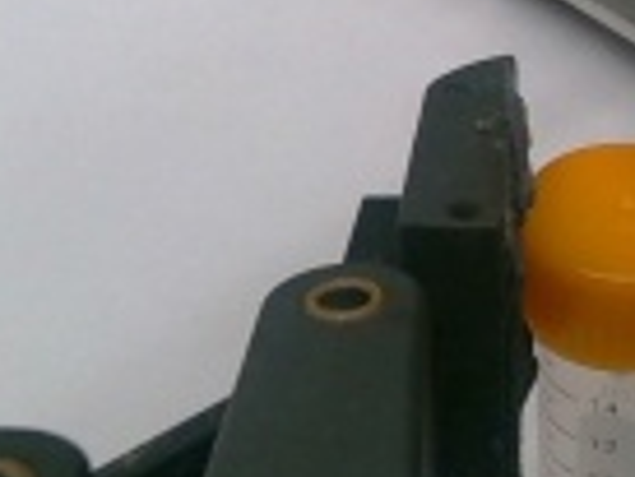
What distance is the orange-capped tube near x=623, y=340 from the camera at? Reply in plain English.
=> The depth is 8.7 cm.
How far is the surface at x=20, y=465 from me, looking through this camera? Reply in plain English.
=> 6.6 cm.
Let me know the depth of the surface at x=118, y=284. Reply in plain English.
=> The surface at x=118, y=284 sits about 29.2 cm away.
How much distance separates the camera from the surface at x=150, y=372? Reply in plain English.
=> About 27.2 cm.
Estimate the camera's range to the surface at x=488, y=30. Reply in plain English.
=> 36.0 cm from the camera.
